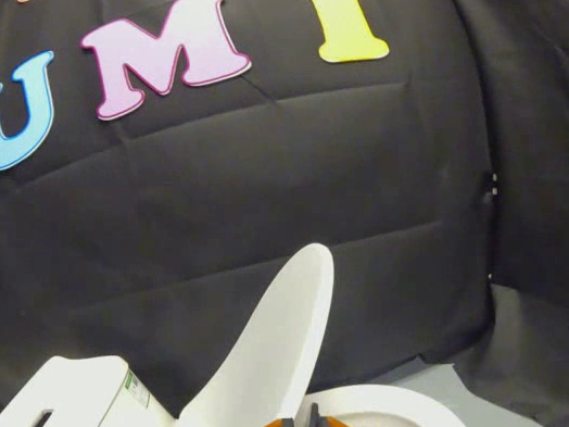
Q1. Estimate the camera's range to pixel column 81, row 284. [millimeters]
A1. ~833 mm

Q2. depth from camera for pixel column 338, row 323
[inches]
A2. ~36.8 in

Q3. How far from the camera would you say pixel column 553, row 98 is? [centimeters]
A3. ~55.5 cm

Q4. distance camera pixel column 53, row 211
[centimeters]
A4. ~77.9 cm

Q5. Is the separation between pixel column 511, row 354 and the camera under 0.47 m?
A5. no

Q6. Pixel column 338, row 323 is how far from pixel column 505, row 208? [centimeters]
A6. ~60.8 cm

